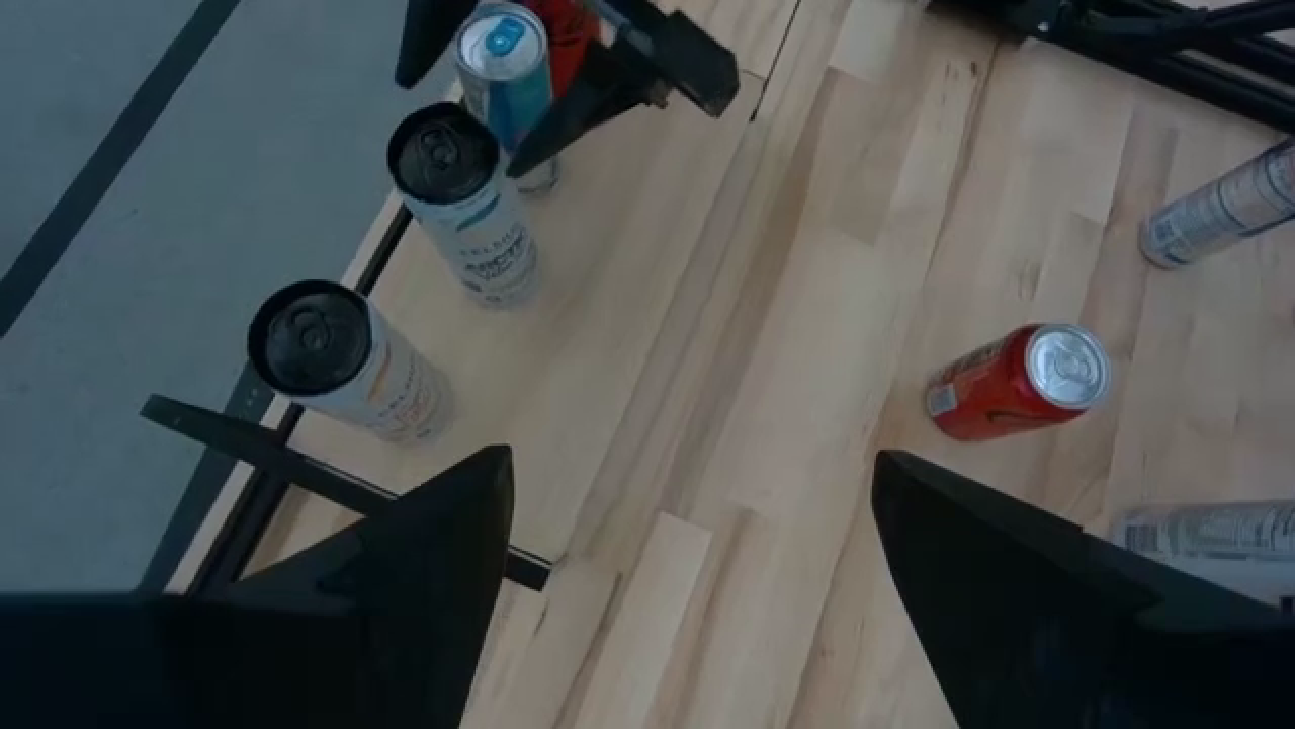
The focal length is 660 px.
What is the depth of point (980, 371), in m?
0.439
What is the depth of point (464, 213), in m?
0.318
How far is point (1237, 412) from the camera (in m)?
0.536
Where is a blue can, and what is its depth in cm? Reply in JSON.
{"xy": [500, 43], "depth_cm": 36.1}
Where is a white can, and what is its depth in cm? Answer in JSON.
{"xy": [330, 355], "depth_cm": 28.8}
